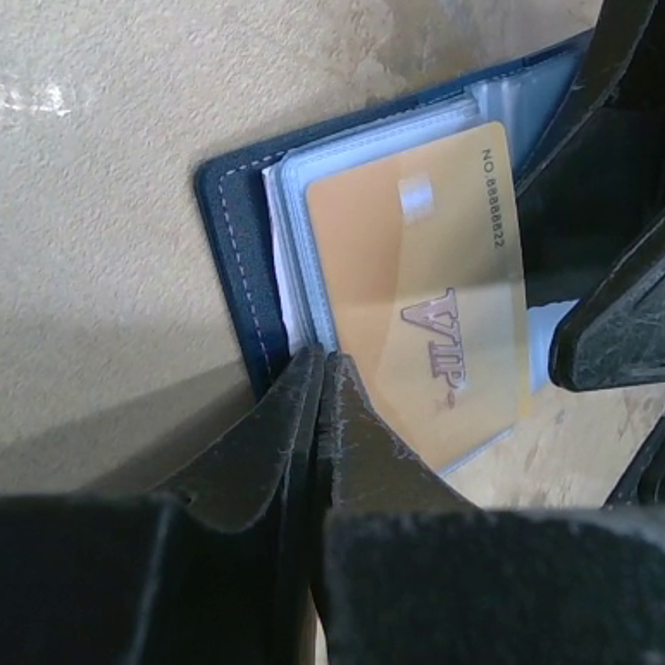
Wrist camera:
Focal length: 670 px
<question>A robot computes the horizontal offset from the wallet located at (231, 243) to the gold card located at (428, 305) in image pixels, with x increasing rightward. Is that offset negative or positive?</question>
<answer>positive</answer>
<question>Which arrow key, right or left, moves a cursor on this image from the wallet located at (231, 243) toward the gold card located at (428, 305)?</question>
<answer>right</answer>
